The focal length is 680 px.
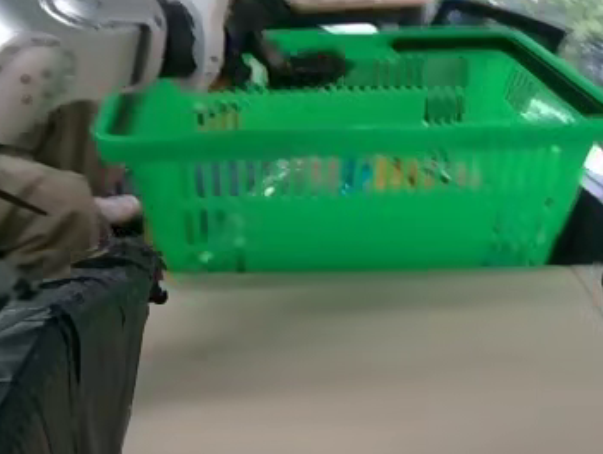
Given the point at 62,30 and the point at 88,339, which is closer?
the point at 88,339

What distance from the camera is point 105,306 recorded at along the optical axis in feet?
0.268

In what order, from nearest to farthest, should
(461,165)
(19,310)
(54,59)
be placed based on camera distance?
(19,310), (54,59), (461,165)

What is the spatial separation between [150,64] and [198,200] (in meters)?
0.134

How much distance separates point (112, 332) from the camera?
0.275 ft

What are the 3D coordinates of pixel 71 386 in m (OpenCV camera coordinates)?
(-0.024, 0.016, 0.070)

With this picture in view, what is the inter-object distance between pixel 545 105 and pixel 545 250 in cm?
15.3

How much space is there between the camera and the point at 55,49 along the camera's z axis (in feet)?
1.110

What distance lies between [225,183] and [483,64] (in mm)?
376

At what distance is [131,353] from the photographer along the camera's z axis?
93 mm

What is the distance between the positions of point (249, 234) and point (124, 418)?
0.448 meters

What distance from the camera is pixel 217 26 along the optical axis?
0.430 metres

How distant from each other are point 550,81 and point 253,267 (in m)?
0.332

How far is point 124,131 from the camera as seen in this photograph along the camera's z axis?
500 mm

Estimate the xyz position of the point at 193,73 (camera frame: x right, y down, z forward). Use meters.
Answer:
(-0.071, -0.101, 0.447)

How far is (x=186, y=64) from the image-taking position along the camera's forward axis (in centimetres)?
43.7

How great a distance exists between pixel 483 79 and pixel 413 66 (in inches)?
3.14

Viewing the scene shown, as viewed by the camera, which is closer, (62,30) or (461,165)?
(62,30)

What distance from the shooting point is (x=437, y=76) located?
747 millimetres

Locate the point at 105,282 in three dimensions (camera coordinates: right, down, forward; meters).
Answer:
(-0.024, 0.007, 0.084)

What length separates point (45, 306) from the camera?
74 mm

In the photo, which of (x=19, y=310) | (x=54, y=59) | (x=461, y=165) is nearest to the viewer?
(x=19, y=310)
